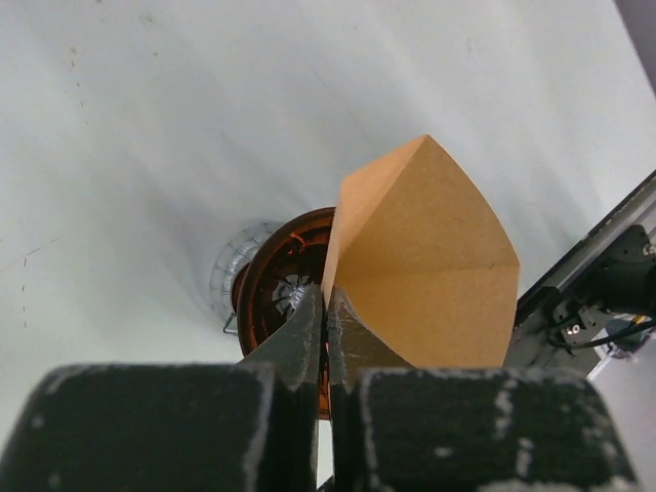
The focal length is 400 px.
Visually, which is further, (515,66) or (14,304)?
(515,66)

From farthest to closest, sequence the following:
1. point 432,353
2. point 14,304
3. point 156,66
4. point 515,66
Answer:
1. point 515,66
2. point 156,66
3. point 14,304
4. point 432,353

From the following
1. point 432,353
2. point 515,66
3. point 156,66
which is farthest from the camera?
point 515,66

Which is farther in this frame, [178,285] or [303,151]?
[303,151]

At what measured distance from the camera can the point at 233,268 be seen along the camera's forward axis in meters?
0.35

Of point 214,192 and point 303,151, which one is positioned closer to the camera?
point 214,192

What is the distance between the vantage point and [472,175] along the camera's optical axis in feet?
1.45

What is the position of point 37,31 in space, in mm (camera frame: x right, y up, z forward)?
(-223, 165, 301)

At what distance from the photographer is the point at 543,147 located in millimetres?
484

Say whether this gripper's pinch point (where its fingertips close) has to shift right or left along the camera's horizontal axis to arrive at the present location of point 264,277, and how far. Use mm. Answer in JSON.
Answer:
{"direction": "left", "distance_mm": 32}

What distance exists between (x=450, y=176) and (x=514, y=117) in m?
0.38

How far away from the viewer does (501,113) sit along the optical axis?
0.46 m

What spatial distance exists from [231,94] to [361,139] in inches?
5.08

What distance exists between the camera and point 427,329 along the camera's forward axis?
16.3cm

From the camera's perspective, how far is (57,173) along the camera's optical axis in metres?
0.30

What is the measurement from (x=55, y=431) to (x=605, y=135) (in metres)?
0.65

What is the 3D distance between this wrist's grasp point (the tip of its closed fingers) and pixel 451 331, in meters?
0.06

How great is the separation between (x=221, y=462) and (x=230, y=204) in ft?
1.09

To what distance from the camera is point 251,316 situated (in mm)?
192

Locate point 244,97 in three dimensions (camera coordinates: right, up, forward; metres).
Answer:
(-0.078, 0.135, 0.355)

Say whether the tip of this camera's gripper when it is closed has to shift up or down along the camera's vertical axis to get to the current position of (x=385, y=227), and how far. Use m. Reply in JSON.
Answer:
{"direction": "up", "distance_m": 0.026}

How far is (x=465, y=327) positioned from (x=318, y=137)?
0.27m

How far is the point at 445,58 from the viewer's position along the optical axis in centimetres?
43.5

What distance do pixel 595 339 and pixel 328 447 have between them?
358 millimetres

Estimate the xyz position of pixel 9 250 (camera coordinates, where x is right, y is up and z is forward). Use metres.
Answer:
(-0.236, -0.001, 0.291)

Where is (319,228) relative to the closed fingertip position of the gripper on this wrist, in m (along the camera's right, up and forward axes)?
(-0.005, 0.029, 0.060)

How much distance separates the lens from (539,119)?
1.583 ft
